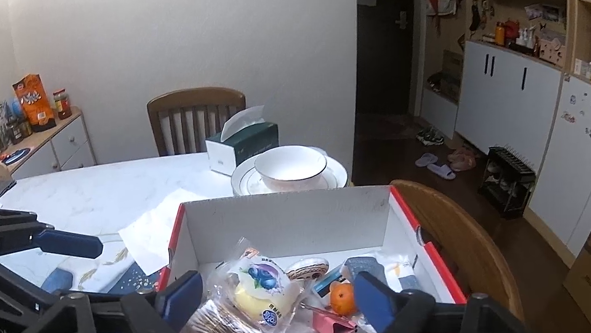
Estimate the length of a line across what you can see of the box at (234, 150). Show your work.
True size ~ 16.2 cm
Edge pixels: (209, 157), (278, 140)
Apparent size = sqrt((278 - 209)**2 + (157 - 140)**2) = 71 px
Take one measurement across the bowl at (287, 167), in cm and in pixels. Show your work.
True size ~ 11.2 cm
Edge pixels: (256, 170), (326, 166)
Apparent size = sqrt((326 - 256)**2 + (170 - 166)**2) = 70 px
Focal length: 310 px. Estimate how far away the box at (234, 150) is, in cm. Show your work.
Depth = focal length * true size / apparent size = 310 * 16.2 / 71 = 70.7 cm
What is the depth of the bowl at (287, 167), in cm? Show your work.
Depth = focal length * true size / apparent size = 310 * 11.2 / 70 = 49.6 cm
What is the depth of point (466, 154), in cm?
220.6
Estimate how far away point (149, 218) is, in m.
0.537
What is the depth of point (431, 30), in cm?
241.0
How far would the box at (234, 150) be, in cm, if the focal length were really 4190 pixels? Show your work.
Depth = focal length * true size / apparent size = 4190 * 16.2 / 71 = 956.0 cm
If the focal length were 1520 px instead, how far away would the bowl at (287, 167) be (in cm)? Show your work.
Depth = focal length * true size / apparent size = 1520 * 11.2 / 70 = 243.2 cm
